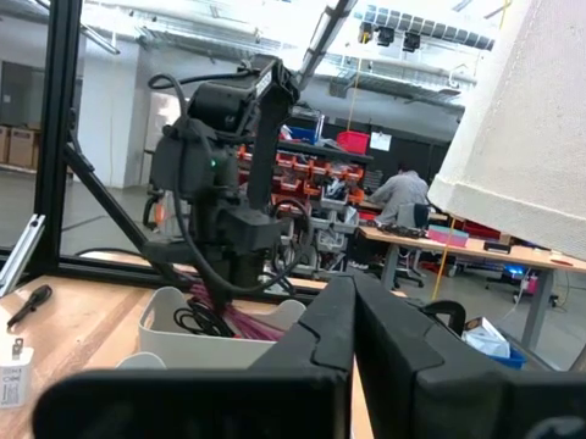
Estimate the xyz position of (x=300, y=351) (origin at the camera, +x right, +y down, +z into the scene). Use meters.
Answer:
(0.001, 0.021, 0.063)

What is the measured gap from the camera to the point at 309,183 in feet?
7.933

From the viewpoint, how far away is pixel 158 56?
4765 millimetres

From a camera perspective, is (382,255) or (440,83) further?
(440,83)

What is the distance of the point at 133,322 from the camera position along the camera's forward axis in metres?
0.594

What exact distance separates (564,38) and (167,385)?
202 millimetres

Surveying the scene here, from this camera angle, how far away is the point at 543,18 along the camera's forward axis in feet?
0.559

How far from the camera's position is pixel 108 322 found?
22.88 inches

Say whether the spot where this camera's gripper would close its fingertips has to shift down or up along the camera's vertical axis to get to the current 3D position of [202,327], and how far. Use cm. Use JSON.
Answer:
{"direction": "down", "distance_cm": 11.8}

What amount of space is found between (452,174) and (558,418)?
7.54 inches

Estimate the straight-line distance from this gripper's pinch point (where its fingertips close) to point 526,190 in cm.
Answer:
10.6

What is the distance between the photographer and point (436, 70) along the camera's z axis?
4.424m

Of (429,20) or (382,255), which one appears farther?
(429,20)

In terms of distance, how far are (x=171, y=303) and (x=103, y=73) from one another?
503.3 cm

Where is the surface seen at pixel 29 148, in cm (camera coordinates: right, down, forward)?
(-307.7, -83.7, 473.5)

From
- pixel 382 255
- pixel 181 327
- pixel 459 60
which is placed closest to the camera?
pixel 181 327

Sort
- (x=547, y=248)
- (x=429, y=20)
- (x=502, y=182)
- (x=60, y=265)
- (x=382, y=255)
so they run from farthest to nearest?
1. (x=429, y=20)
2. (x=382, y=255)
3. (x=60, y=265)
4. (x=502, y=182)
5. (x=547, y=248)

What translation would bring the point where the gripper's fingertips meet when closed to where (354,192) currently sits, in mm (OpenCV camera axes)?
(379, -194, 2388)

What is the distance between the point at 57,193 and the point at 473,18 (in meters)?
4.160

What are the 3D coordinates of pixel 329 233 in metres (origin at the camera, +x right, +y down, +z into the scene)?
(0.212, 0.082, 2.286)

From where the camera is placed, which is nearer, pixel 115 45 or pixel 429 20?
pixel 429 20

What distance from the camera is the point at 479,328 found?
7.387 feet

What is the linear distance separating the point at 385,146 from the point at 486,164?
14.872 feet

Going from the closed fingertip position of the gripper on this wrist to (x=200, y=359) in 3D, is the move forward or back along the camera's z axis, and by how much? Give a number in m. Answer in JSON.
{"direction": "forward", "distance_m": 0.307}

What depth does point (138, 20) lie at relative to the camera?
464.0cm

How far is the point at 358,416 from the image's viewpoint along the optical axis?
445 mm

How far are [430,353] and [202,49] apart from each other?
5253 mm
